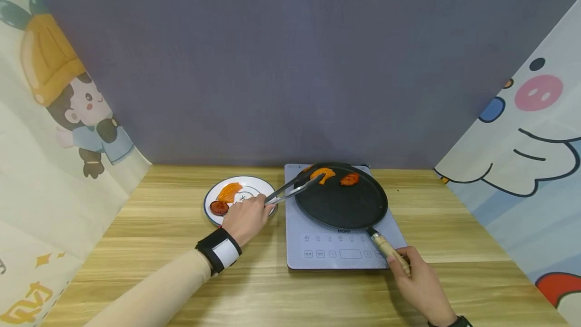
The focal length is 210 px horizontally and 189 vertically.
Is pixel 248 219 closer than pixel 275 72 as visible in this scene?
Yes

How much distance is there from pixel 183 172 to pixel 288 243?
432mm

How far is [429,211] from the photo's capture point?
62.4cm

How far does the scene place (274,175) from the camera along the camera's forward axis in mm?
699

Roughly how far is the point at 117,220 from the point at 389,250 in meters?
0.643

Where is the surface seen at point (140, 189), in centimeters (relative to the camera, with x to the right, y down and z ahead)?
(-42.7, 8.2, 61.3)

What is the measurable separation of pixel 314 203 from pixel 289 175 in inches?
5.48

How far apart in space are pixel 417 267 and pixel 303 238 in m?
0.223

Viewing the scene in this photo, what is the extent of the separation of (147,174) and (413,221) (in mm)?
806

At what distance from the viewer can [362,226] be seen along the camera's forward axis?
514mm

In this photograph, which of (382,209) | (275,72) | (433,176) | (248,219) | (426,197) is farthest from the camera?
(433,176)

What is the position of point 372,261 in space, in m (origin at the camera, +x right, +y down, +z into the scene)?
(0.182, 0.234, 0.458)

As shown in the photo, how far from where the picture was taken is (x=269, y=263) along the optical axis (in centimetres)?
47.8

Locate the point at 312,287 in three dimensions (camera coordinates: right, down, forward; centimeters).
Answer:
(5.0, 28.6, 44.0)

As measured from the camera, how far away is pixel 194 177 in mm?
664

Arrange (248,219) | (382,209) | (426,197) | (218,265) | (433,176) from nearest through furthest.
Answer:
(218,265) → (248,219) → (382,209) → (426,197) → (433,176)

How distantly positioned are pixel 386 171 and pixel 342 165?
197mm

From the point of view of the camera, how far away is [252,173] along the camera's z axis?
0.693m

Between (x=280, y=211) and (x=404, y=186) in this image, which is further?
(x=404, y=186)

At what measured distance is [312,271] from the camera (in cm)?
46.6

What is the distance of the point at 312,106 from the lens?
549 mm

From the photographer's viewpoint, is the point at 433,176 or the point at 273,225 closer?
the point at 273,225

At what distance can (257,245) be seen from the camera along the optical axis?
20.09 inches
